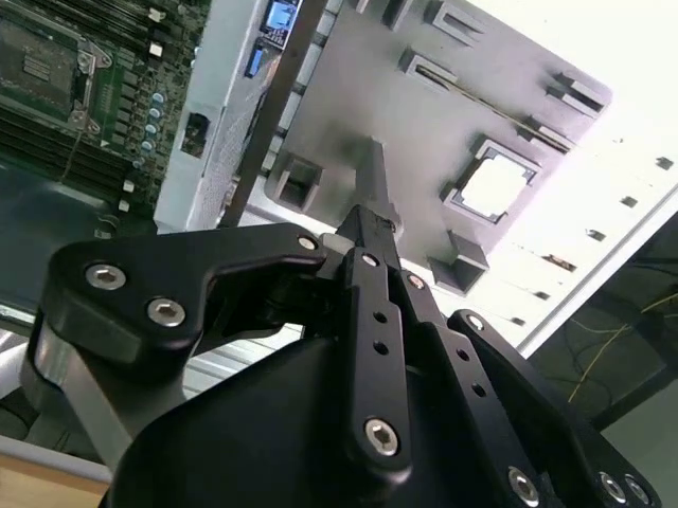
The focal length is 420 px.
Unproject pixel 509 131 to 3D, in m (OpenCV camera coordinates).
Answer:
(0.139, -0.098, 0.339)

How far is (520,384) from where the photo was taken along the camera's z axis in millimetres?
99

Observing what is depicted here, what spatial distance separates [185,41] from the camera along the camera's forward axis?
302mm

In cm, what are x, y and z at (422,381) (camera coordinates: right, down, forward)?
(1.8, 2.8, 9.0)

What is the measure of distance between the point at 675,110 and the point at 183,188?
14.91 inches

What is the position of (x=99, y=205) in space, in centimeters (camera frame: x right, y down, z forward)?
(-21.1, -4.1, 36.8)

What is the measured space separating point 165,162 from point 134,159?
25 mm

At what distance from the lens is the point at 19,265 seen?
0.28 metres

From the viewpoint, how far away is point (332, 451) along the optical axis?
0.06m

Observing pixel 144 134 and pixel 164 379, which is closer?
pixel 164 379

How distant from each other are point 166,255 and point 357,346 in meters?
0.04

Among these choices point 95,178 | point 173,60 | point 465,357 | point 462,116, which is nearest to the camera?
point 465,357

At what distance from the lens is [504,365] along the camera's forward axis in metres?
0.10

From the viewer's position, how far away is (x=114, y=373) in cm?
6.8

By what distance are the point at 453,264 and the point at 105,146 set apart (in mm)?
328

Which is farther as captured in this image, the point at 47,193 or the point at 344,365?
the point at 47,193

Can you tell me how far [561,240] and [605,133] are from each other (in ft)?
0.34

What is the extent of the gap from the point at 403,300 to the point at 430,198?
0.27m

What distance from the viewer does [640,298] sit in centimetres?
138.3

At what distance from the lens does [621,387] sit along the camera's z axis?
5.440ft

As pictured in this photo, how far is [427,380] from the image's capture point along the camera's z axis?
9.1 cm

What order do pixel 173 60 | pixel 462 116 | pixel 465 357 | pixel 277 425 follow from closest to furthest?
pixel 277 425 < pixel 465 357 < pixel 173 60 < pixel 462 116

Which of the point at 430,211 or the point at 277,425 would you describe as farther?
the point at 430,211
